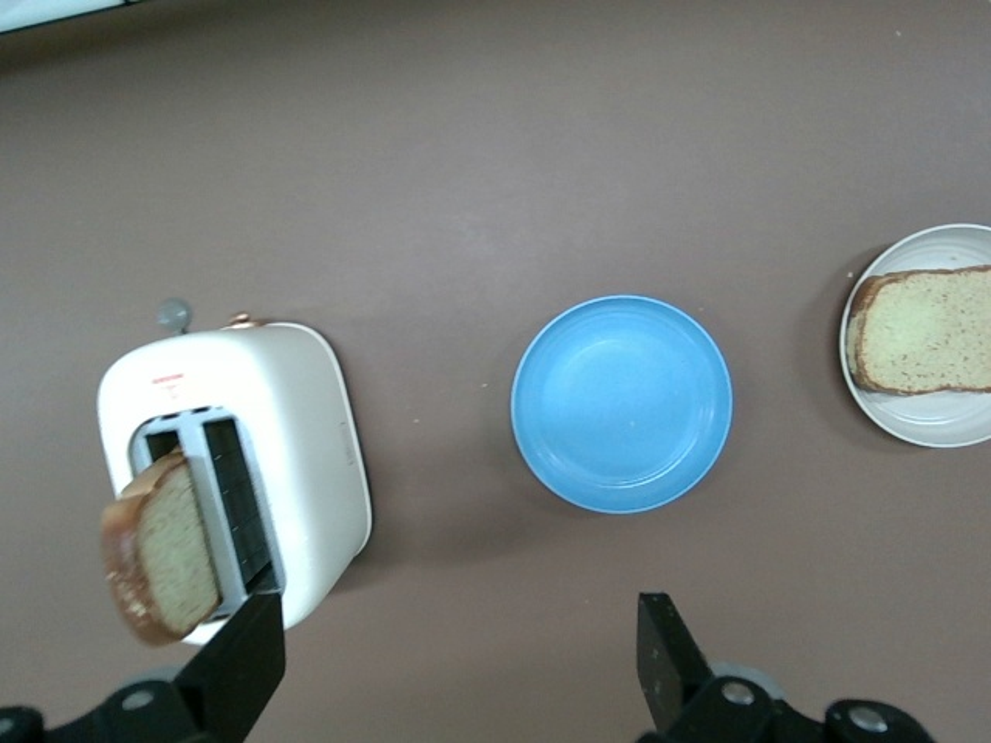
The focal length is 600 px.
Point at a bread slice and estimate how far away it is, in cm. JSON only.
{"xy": [157, 550], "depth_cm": 36.5}
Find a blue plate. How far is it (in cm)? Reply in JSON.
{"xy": [621, 403], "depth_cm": 55.9}
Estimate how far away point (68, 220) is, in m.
0.558
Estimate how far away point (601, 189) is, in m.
0.545
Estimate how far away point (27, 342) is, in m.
0.571
